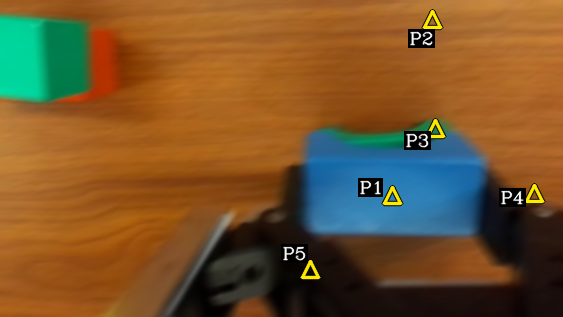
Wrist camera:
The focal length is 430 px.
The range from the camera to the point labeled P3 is 183 millimeters.
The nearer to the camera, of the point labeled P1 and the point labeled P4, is the point labeled P1.
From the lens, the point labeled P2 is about 195 millimeters away.
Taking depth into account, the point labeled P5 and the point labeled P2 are 152 millimeters apart.
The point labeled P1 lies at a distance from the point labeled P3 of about 53 millimeters.
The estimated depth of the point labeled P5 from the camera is 92 millimeters.
